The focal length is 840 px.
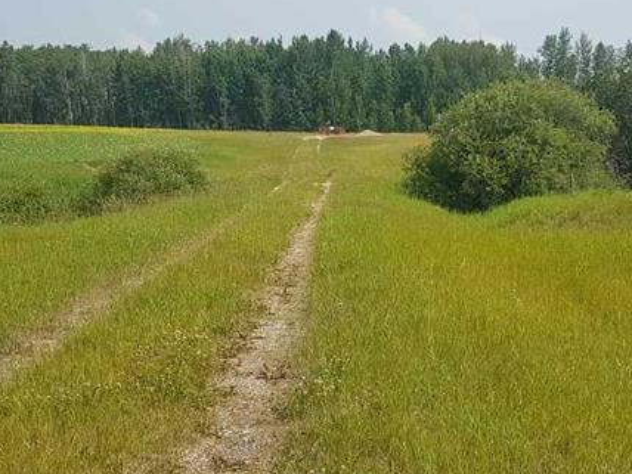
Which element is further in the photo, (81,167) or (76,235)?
(81,167)

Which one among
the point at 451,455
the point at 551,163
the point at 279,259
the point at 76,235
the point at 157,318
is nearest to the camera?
the point at 451,455

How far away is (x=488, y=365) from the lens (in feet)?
30.6

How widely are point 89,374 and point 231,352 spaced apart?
1.78 m

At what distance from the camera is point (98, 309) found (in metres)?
13.3

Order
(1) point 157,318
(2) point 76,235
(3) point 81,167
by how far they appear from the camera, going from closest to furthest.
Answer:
(1) point 157,318, (2) point 76,235, (3) point 81,167

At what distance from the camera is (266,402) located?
27.7 feet

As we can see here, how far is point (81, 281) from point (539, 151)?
92.9 ft

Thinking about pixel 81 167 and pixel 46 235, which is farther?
pixel 81 167

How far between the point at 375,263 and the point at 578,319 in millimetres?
5115

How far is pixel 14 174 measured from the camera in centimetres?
5363

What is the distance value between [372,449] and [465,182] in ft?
117

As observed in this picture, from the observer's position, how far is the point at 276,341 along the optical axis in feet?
35.9

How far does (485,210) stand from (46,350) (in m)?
31.8

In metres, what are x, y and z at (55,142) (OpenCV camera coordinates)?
(-23.74, -8.70, 79.99)

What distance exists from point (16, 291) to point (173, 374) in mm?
6131

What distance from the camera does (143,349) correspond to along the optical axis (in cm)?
1027

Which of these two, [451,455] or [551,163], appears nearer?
[451,455]

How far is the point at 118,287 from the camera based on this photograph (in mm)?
15285

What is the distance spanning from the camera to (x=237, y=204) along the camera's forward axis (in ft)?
107

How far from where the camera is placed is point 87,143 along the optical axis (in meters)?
79.0

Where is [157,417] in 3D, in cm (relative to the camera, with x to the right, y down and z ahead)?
(-145, 167, 793)

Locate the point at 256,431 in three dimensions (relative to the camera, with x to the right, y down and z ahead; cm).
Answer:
(-52, 176, 763)
